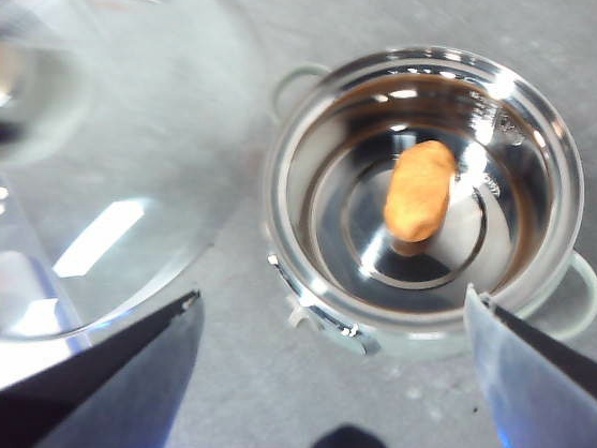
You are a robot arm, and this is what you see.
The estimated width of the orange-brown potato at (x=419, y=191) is 2.0 inches.
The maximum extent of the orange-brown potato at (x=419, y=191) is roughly 3.5 inches.
